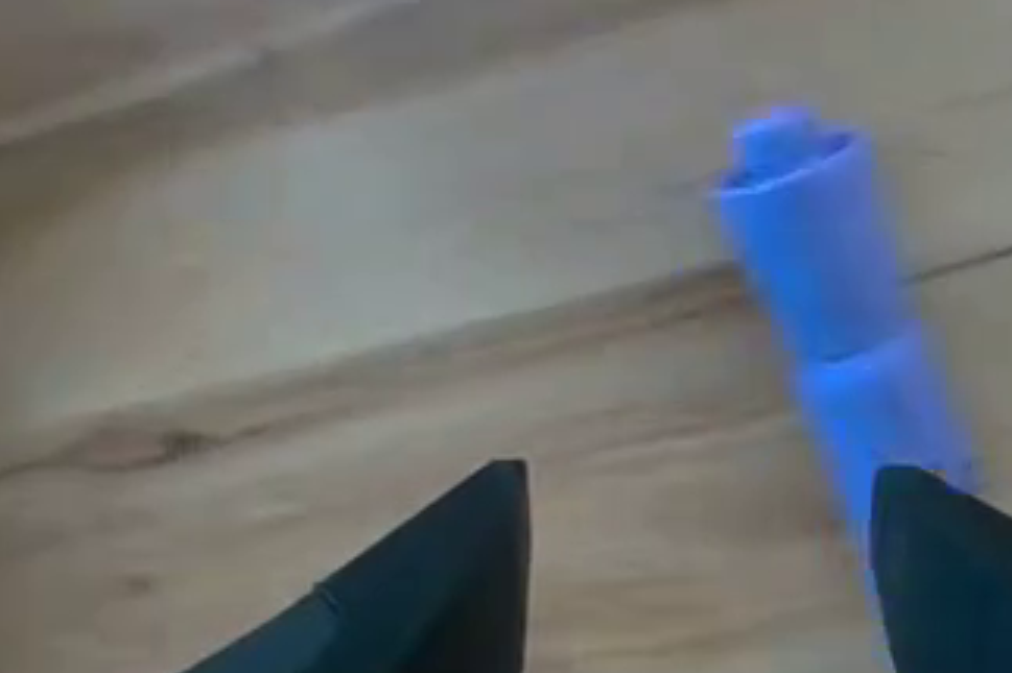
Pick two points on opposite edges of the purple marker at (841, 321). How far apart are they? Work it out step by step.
Real span: about 1.5 cm
Edge pixels: (785, 341), (907, 300)
Span in pixels = sqrt((907 - 785)^2 + (341 - 300)^2) = 129 px
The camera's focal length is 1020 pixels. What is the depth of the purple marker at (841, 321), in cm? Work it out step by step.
Depth = focal length * real span / span in pixels = 1020 * 1.5 / 129 = 11.9 cm
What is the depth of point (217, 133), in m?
0.131
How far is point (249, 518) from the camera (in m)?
0.155
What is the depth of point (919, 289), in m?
0.127
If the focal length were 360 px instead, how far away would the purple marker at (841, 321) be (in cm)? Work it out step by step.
Depth = focal length * real span / span in pixels = 360 * 1.5 / 129 = 4.2 cm
